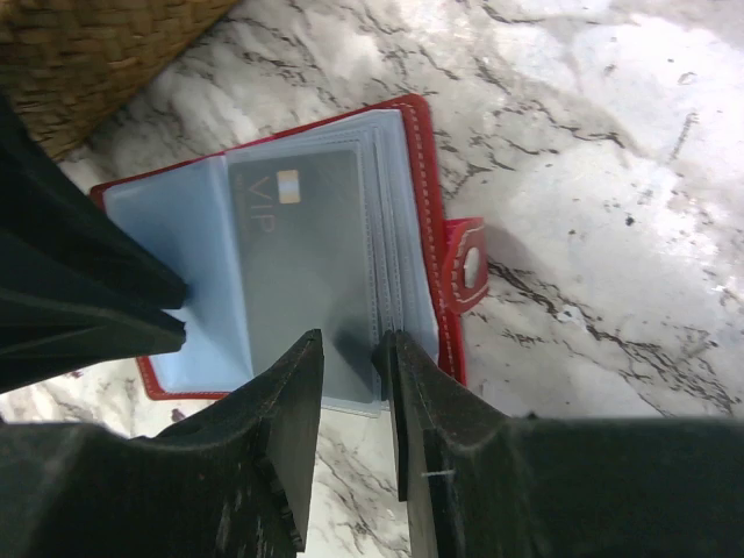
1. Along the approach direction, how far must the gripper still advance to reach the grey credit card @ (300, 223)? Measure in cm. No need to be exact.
4
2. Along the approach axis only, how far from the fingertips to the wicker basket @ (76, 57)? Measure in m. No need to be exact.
0.08
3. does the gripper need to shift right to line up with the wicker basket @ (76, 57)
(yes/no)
No
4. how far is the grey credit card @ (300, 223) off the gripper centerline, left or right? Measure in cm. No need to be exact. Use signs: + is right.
-2
